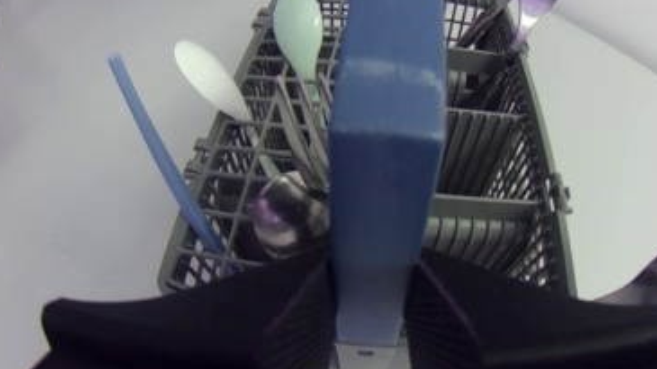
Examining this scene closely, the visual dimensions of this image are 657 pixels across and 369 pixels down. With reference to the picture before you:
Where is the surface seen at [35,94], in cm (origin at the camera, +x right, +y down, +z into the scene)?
(-33.2, -8.9, 36.4)

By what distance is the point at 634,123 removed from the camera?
0.332 m

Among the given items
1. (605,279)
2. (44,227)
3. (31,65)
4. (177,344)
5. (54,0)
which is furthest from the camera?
(54,0)

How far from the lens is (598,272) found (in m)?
0.250

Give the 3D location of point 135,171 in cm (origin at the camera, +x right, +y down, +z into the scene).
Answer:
(-15.7, -0.7, 30.7)

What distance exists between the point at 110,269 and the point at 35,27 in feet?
1.383

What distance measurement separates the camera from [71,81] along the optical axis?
14.60 inches

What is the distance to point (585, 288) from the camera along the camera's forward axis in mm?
245

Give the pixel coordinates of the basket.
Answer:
[528, 184]

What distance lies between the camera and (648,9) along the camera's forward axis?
1.154 feet

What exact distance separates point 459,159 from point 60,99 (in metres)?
0.389

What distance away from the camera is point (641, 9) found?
0.359 meters

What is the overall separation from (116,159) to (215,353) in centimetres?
32.2

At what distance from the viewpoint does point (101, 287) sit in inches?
9.97

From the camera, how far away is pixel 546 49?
0.393 metres

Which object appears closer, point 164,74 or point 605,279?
point 605,279

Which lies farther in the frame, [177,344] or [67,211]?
[67,211]
